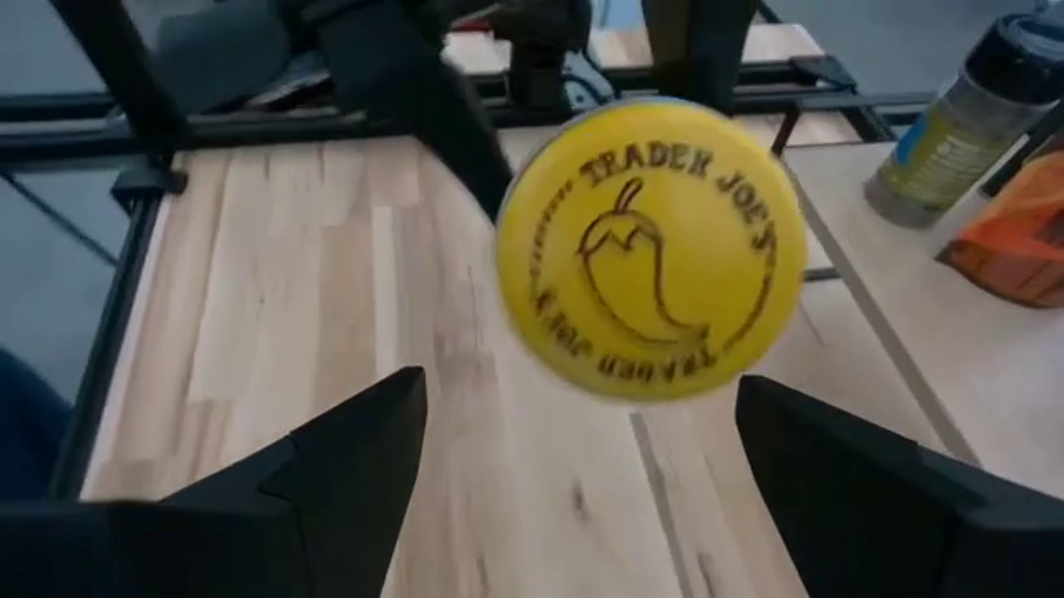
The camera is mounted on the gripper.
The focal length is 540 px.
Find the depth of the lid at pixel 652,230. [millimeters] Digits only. 81
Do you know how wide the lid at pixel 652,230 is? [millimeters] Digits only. 48
